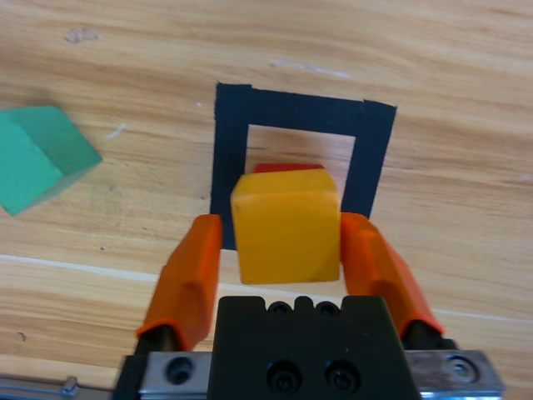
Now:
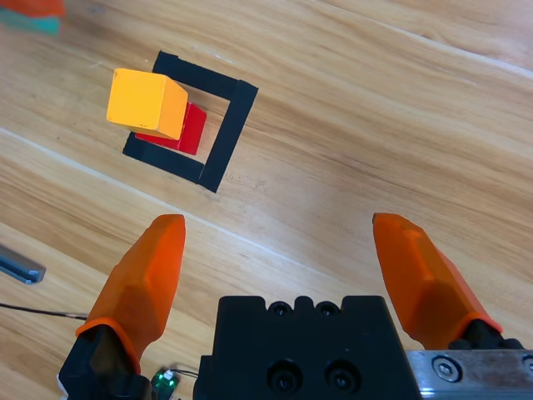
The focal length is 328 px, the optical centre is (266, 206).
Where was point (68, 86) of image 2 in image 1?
[85, 174]
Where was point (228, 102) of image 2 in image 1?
[352, 139]
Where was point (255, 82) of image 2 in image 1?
[390, 99]
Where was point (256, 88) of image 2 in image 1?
[394, 108]
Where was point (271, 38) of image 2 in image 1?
[405, 17]
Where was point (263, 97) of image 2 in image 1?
[406, 119]
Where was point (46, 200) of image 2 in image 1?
[119, 326]
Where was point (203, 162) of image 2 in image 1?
hidden
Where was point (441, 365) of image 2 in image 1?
on the gripper
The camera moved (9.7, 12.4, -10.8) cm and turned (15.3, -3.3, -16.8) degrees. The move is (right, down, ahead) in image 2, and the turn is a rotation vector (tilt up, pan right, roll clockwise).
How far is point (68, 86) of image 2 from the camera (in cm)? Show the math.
Same point in image 1: (85, 174)
Lens distortion: small
Without the rotation = (85, 174) rotated by (-15.3, 3.3, 16.8) degrees = (114, 214)
Shift in y = 214 - 86 = 128 px
Pixels from centre = 214 - 206 = 8 px
Depth = (focal length * move down - pixels from centre * move ahead) / shift = (328 * 12.4 - 8 * (-10.8)) / 128 = (4067.2 - (-86.4)) / 128 = 4153.6 / 128 = 32.5 cm
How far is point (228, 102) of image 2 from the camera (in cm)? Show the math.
Same point in image 1: (352, 139)
Lens distortion: small
Without the rotation = (352, 139) rotated by (-15.3, 3.3, 16.8) degrees = (375, 257)
Shift in y = 257 - 102 = 155 px
Pixels from centre = 257 - 206 = 51 px
Depth = (focal length * move down - pixels from centre * move ahead) / shift = (328 * 12.4 - 51 * (-10.8)) / 155 = (4067.2 - (-550.8)) / 155 = 4618 / 155 = 29.8 cm
